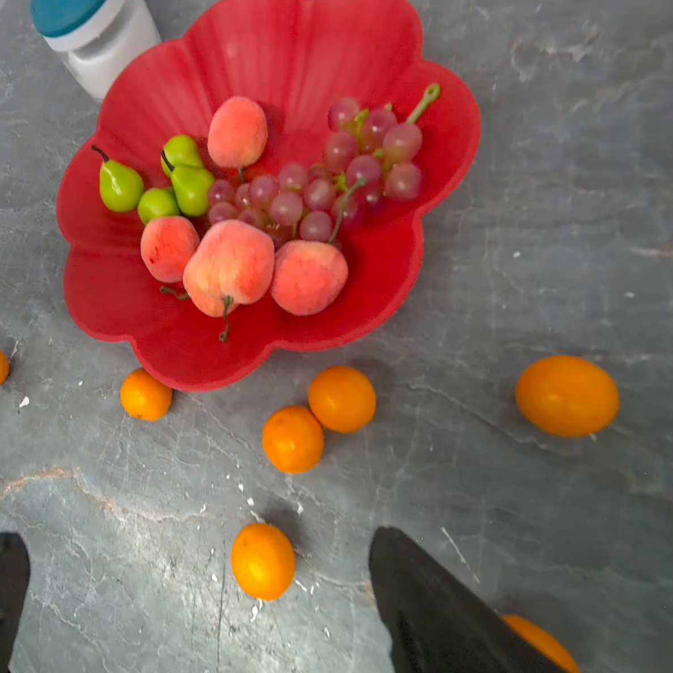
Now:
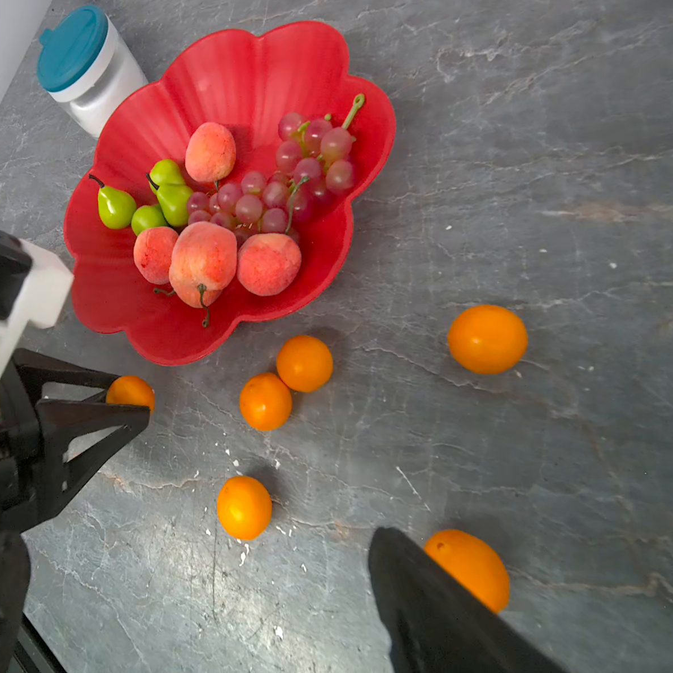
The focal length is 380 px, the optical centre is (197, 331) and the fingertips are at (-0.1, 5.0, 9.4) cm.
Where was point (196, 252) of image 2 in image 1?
[228, 259]
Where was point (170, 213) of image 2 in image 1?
[186, 201]
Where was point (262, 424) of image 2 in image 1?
[289, 465]
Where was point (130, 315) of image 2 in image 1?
[133, 320]
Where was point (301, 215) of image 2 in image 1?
[349, 223]
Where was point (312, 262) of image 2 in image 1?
[360, 280]
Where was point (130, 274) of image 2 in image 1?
[133, 268]
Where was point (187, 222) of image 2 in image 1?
[208, 215]
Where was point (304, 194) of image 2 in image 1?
[355, 198]
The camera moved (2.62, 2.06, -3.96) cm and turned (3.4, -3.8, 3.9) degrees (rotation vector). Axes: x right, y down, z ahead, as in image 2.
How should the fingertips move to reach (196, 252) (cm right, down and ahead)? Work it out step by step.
In image 1: (228, 259)
Lens distortion: small
With the camera's turn undone = (228, 259) rotated by (-3.4, 3.8, -3.9) degrees = (249, 279)
Shift in x = 249 - 196 = 53 px
Pixels from centre = 249 - 197 = 52 px
Depth = (focal length × move right - pixels from centre × move ahead) / shift = (380 × 2.62 - 52 × (-3.96)) / 53 = (995.6 - (-205.92)) / 53 = 1201.52 / 53 = 22.7 cm
Right of the camera ≈ 0.0 cm
Down from the camera ≈ -4.4 cm
From the fingertips = (right, down, depth) - fingertips = (0.0, -4.4, 22.7) - (-0.1, 5.0, 9.4) = (0.1, -9.4, 13.3) cm
Would the fingertips close on that exact spot? no
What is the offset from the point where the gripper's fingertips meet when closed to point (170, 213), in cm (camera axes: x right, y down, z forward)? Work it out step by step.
In image 1: (186, 201)
Lens distortion: small
With the camera's turn undone = (186, 201) rotated by (-3.4, 3.8, -3.9) degrees = (203, 226)
Shift in x = 203 - 170 = 33 px
Pixels from centre = 203 - 197 = 6 px
Depth = (focal length × move right - pixels from centre × move ahead) / shift = (380 × 2.62 - 6 × (-3.96)) / 33 = (995.6 - (-23.76)) / 33 = 1019.36 / 33 = 30.9 cm
Right of the camera ≈ -2.1 cm
Down from the camera ≈ -9.0 cm
From the fingertips = (right, down, depth) - fingertips = (-2.1, -9.0, 30.9) - (-0.1, 5.0, 9.4) = (-2.0, -14.0, 21.5) cm
Would the fingertips close on that exact spot? no
